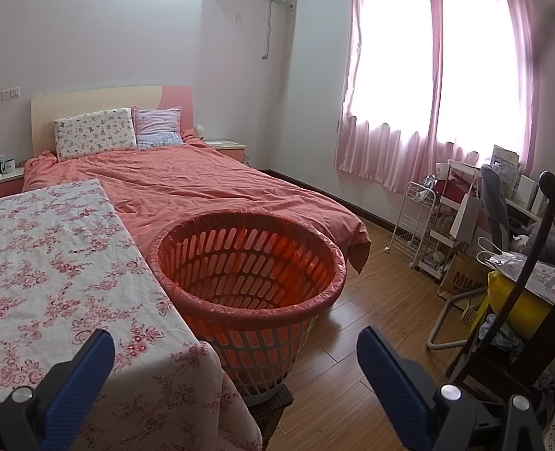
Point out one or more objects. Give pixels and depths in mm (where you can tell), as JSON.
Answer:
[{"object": "orange cover", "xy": [200, 188], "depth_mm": 1423}, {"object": "red bag", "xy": [248, 274], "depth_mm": 565}, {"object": "white wire rack", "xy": [416, 222]}]

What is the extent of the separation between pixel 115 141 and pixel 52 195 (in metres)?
1.833

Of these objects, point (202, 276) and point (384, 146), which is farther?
point (384, 146)

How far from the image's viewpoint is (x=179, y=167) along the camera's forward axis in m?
1.767

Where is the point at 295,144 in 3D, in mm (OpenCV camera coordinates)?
(211, -910, 3254)

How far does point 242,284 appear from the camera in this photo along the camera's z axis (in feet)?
1.874

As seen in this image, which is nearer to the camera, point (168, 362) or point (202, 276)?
point (168, 362)

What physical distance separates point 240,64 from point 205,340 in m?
3.162

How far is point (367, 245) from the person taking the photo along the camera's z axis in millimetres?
1392

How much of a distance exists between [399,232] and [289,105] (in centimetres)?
185.4

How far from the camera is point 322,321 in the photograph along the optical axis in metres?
1.356

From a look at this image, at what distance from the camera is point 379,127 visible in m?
2.407

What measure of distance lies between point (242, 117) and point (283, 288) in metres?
2.924

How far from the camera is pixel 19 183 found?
1537 mm

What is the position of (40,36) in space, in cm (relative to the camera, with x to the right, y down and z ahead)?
(-184.5, -166.6, 145.4)

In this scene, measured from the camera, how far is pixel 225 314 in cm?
28.6

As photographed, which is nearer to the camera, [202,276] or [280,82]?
[202,276]

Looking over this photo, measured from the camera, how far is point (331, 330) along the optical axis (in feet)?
4.268
